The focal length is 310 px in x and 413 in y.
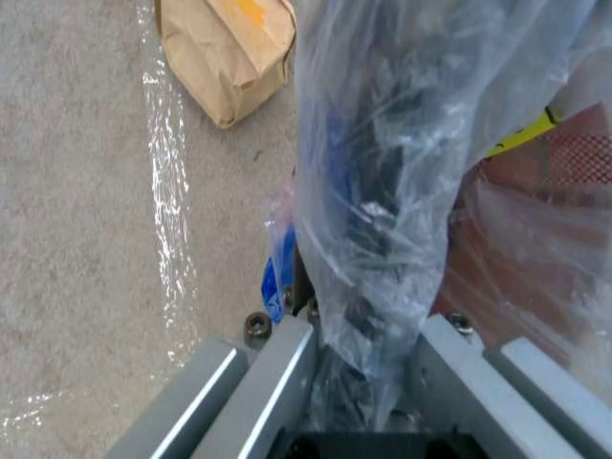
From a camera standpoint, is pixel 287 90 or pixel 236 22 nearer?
pixel 236 22

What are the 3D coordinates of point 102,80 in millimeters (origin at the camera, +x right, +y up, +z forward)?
(-233, 127, 355)

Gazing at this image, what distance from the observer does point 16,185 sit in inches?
13.44

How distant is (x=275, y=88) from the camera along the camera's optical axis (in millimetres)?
379

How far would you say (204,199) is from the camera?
38.5cm

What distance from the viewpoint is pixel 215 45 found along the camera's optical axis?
1.053ft

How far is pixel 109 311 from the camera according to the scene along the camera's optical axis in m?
0.37

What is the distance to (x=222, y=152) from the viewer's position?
38.7 centimetres

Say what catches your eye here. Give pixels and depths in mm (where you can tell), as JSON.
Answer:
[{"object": "clear bag", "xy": [383, 191]}, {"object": "brown paper bag", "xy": [229, 57], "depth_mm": 321}]

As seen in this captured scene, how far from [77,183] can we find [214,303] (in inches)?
7.33

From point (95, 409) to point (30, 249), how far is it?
15.6 centimetres

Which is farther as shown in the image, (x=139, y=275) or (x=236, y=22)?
(x=139, y=275)

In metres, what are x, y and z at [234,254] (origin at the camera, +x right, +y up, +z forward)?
(-0.090, -0.024, 0.396)

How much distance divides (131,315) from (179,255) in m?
0.08

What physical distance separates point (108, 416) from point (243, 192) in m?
0.26

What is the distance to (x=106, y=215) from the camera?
0.36 m

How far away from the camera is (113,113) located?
35.9 cm
